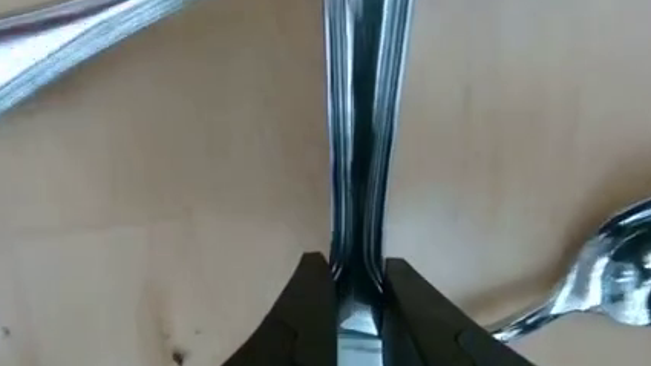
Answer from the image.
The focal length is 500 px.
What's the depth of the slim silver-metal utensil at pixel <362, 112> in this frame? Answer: 3.8 in
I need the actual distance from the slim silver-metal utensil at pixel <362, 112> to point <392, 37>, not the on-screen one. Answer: 0.6 in
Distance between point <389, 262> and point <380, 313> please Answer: 0.6 in
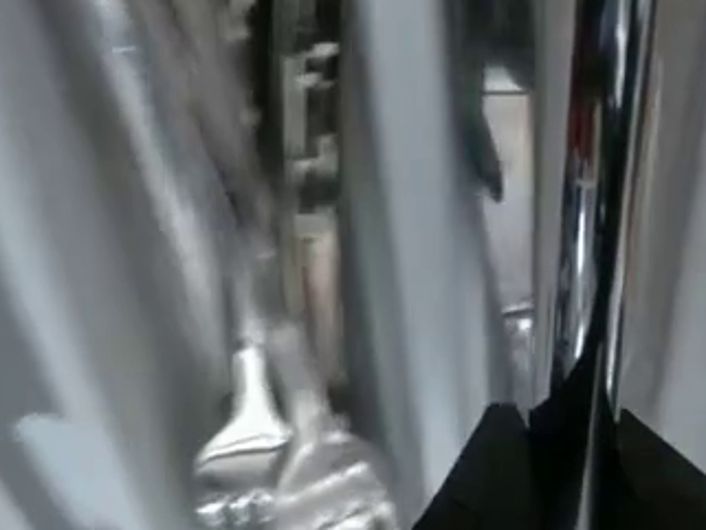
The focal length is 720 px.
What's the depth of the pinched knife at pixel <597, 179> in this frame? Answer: 3.6 in
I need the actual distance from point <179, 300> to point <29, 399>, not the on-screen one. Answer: 1.9 in
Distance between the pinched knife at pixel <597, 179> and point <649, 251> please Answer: 2.3 in
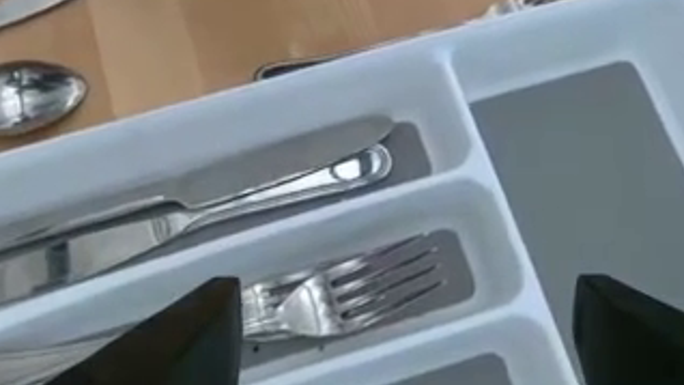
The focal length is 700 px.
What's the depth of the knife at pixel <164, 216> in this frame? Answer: 12.5 in
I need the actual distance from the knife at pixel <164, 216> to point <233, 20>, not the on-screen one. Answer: 4.4 in
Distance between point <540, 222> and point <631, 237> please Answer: 1.7 in
